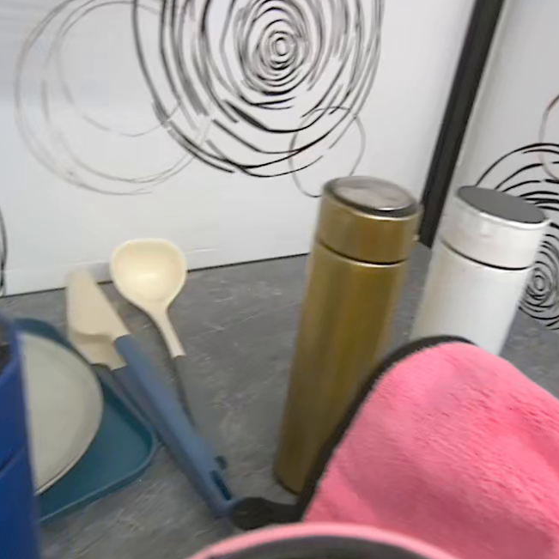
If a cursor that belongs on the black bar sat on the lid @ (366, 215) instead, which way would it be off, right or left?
Left.

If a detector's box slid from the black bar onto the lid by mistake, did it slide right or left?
Left.

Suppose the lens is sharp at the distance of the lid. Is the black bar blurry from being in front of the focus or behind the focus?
Behind the focus.

